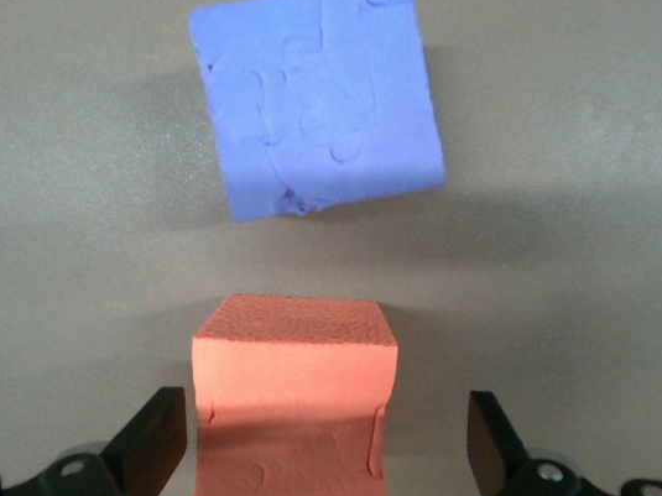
Query: Fingertips to the orange block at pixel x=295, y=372, what's the distance?
A. 2.9 inches B. 1.4 inches C. 0.7 inches
Result: B
Query: In the wrist camera image, what side-to-side and up-down translation aligns the tool tip with the purple-blue cube?
A. left 0.1 inches / down 4.3 inches B. left 0.1 inches / up 4.3 inches
Result: B
